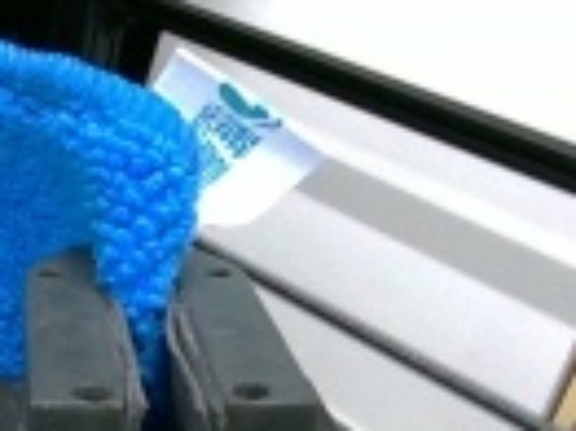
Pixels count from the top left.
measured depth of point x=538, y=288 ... 136 cm.
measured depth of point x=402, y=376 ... 150 cm.
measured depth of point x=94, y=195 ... 11 cm.
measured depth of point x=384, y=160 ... 145 cm.
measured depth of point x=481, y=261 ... 139 cm.
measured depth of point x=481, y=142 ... 105 cm.
